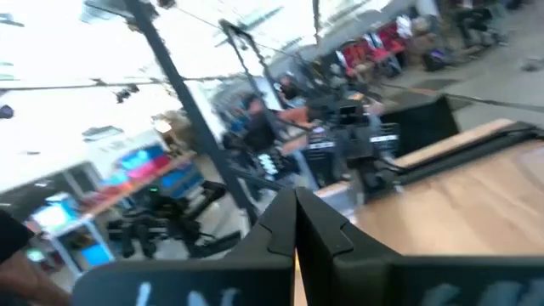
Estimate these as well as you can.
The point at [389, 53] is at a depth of 534cm.
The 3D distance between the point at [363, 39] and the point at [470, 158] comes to 527cm.
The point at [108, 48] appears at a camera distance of 403cm.
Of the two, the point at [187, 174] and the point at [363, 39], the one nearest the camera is the point at [187, 174].
